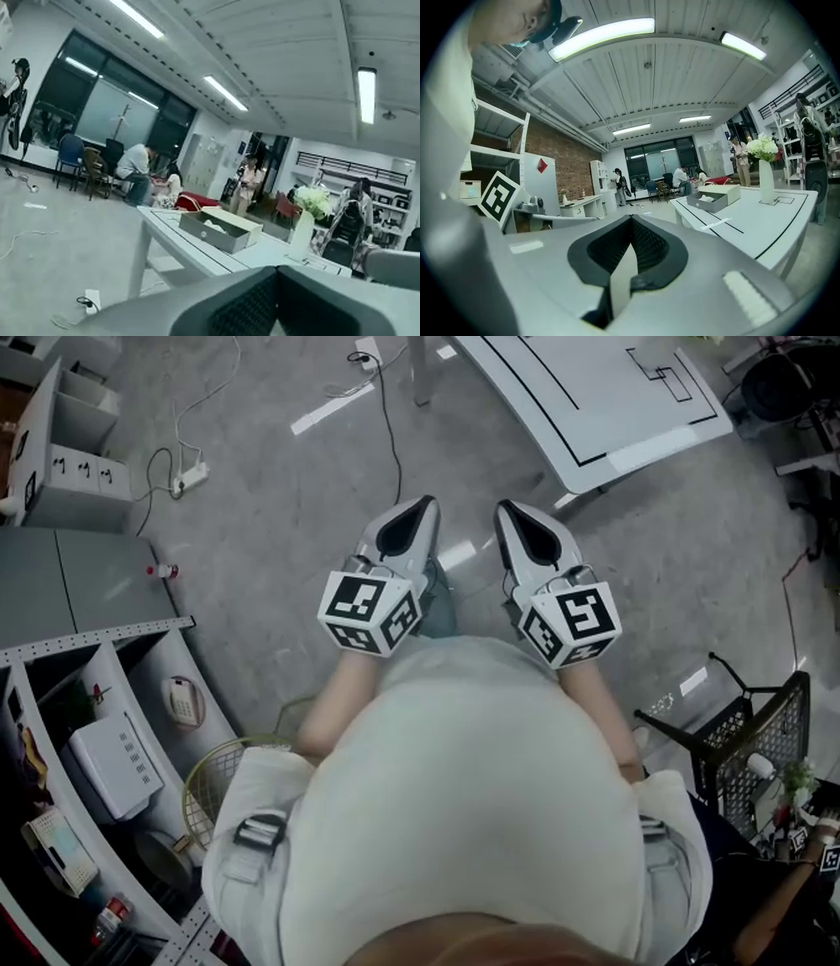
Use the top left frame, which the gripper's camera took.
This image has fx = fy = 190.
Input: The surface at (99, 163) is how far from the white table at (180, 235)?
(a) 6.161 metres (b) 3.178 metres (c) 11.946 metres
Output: b
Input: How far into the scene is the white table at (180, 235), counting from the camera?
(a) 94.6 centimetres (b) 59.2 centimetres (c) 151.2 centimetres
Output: b
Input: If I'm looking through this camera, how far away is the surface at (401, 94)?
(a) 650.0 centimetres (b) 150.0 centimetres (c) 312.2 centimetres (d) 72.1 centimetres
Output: b
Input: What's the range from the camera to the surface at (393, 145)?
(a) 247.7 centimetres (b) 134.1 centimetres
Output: a
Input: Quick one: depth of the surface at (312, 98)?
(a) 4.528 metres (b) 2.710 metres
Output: b
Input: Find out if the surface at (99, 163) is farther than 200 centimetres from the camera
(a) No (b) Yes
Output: b
